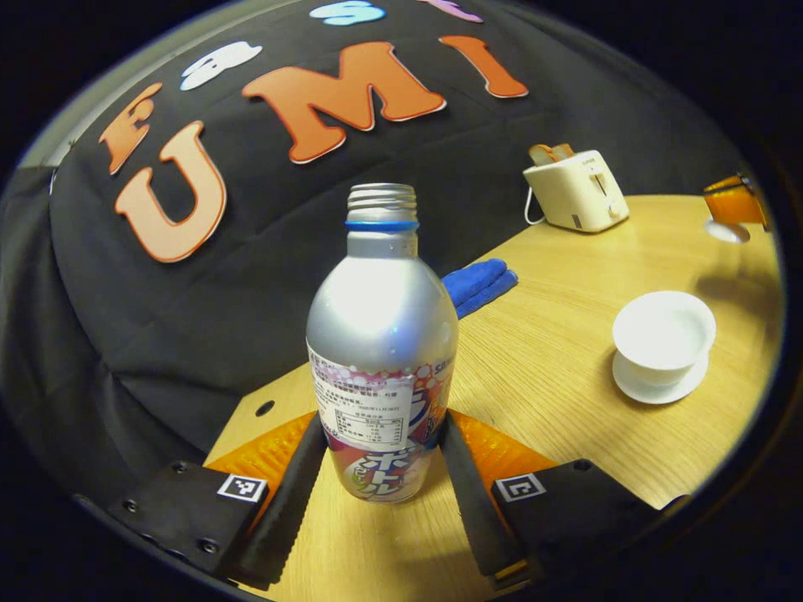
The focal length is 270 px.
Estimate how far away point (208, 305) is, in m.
0.462
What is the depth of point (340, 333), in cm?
8.5
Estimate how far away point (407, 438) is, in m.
0.096
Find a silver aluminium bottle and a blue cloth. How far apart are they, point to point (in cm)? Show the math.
Silver aluminium bottle: pixel (381, 327), depth ≈ 8.2 cm
Blue cloth: pixel (482, 281), depth ≈ 36.3 cm
Difference across the image ≈ 15.9 cm
Depth difference = 36.3 - 8.2 = 28.1 cm
Straight-line distance = √(difference across the image² + depth difference²) = √(15.9² + 28.1²) = 32.3 cm
